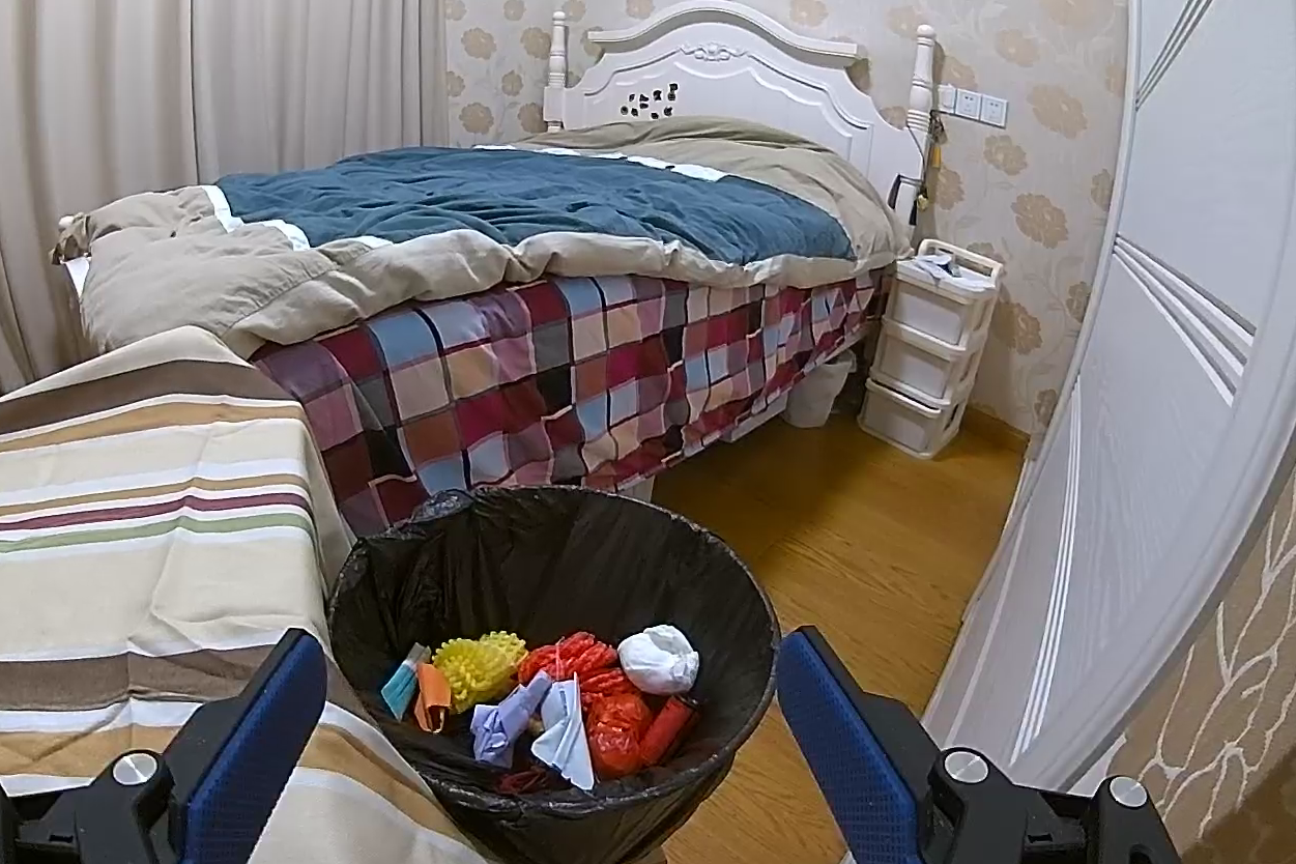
[request] Looking at the white tissue wad at pixel x=658, y=657, how wide is it?
a) 0.03 meters
b) 0.05 meters
[reply] b
[request] Tell me the distance from the viewpoint to the black liner at pixel x=543, y=564.
a) 0.48 meters
b) 0.14 meters
c) 0.26 meters
[reply] a
[request] How far apart are the black liner at pixel x=543, y=564 and the white tissue wad at pixel x=658, y=657 in real space, point to point?
a) 0.58 meters
b) 0.27 meters
c) 0.12 meters
d) 0.06 meters
[reply] c
